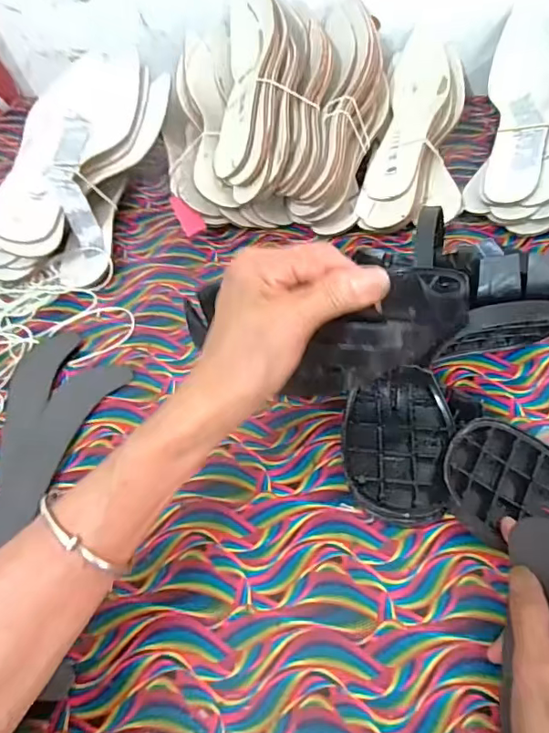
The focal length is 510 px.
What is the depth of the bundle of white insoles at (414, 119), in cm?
57.3
